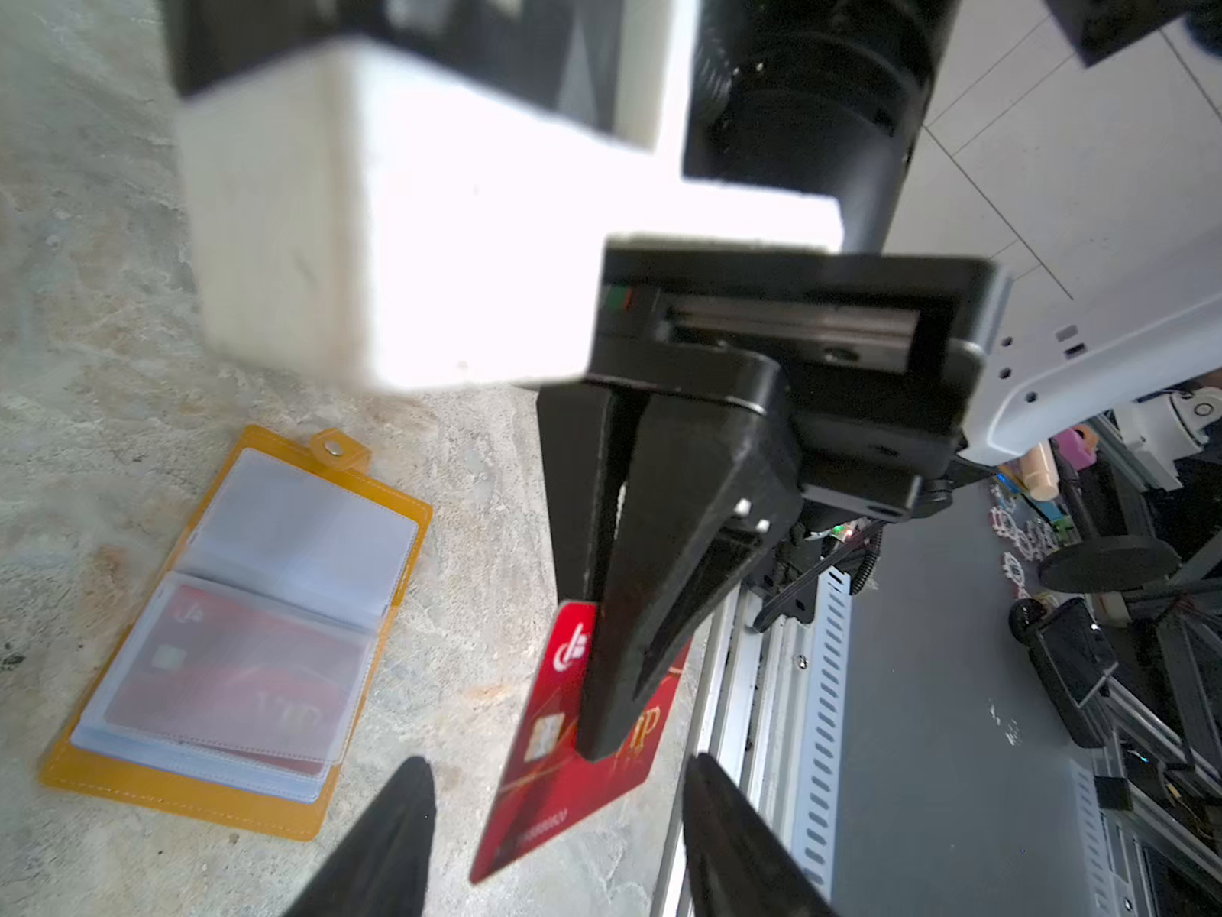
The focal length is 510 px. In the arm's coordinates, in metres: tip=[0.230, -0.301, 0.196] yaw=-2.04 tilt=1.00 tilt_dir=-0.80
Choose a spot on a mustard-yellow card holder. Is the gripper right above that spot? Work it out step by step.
Mustard-yellow card holder: pixel (293, 811)
Spot straight below the gripper: (524, 782)
Error right in the picture ~ -0.032 m
Error up in the picture ~ -0.015 m
Picture right, in the arm's axes = (cos(yaw), sin(yaw)) = (cos(-2.04), sin(-2.04)) = (-0.452, -0.892)
Picture up, in the arm's axes = (-sin(yaw), cos(yaw)) = (0.892, -0.452)
Move = error right * picture right + error up * picture up = -0.032 * (-0.452, -0.892) + (-0.015) * (0.892, -0.452) = (0.001, 0.035) m
New position = tip + move = (0.230, -0.301) + (0.001, 0.035) = (0.231, -0.266) m
Length of the move = sqrt(0.001**2 + 0.035**2) = 0.035 m
Lined up (within 0.02 m)? 0.035 >= 0.02, so no
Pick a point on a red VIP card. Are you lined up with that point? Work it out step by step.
Red VIP card: pixel (531, 818)
Spot straight below the gripper: (524, 782)
Error right in the picture ~ 0.006 m
Error up in the picture ~ -0.007 m
Picture right, in the arm's axes = (cos(yaw), sin(yaw)) = (cos(-2.04), sin(-2.04)) = (-0.452, -0.892)
Picture up, in the arm's axes = (-sin(yaw), cos(yaw)) = (0.892, -0.452)
Move = error right * picture right + error up * picture up = 0.006 * (-0.452, -0.892) + (-0.007) * (0.892, -0.452) = (-0.009, -0.002) m
New position = tip + move = (0.230, -0.301) + (-0.009, -0.002) = (0.221, -0.303) m
Length of the move = sqrt((-0.009)**2 + (-0.002)**2) = 0.009 m
Lined up (within 0.02 m)? 0.009 < 0.02, so yes
